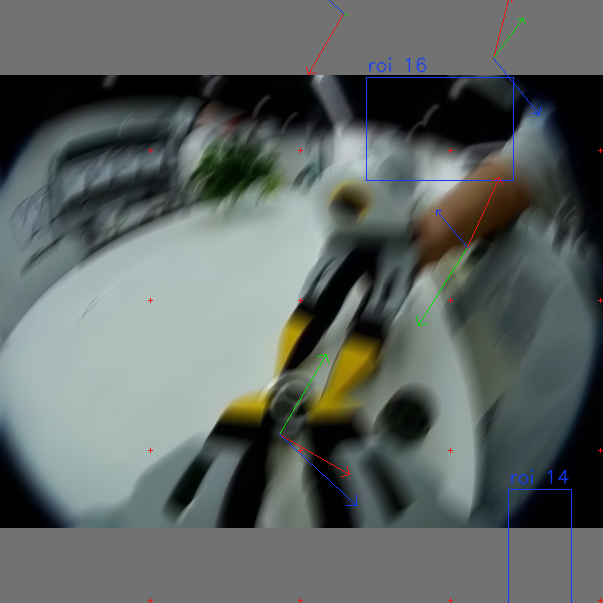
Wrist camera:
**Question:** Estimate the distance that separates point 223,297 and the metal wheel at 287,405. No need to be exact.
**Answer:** around 18 cm

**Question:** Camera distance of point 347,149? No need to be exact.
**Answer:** around 383 cm

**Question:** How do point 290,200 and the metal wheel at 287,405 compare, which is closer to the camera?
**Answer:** the metal wheel at 287,405

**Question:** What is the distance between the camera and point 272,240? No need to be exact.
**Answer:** around 43 cm

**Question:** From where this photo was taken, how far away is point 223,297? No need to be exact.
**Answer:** around 25 cm

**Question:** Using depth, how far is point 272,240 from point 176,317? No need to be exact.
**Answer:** around 28 cm

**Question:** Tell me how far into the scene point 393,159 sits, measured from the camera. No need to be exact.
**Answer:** around 10 cm

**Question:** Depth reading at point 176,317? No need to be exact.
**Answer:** around 21 cm

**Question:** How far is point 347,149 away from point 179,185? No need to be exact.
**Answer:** around 424 cm

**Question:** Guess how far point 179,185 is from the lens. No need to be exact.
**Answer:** around 177 cm

